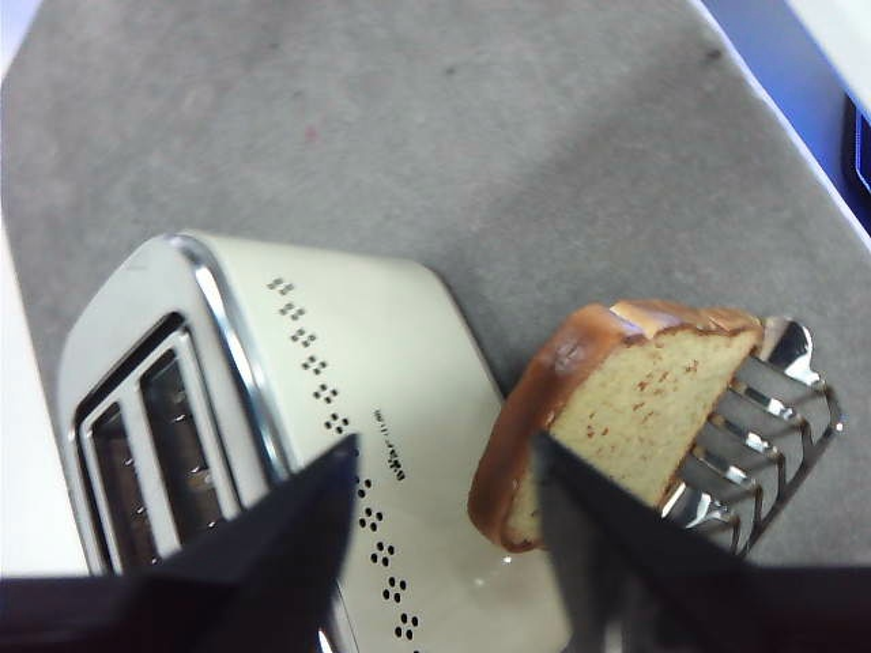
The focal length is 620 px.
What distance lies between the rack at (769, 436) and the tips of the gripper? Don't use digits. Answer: two hundred twenty-seven millimetres
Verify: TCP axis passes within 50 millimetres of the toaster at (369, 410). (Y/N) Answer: N
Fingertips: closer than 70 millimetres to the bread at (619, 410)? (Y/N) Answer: N
